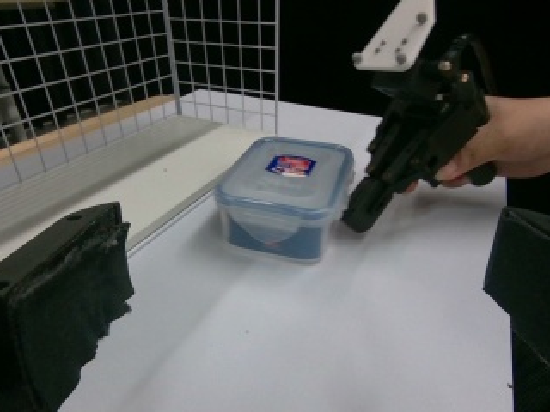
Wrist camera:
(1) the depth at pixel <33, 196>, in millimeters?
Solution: 329 mm
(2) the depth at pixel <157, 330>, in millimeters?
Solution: 227 mm
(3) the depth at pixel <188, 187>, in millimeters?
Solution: 350 mm
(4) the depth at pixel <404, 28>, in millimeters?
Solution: 250 mm
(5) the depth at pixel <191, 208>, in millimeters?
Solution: 340 mm
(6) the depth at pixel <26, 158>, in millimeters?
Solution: 395 mm
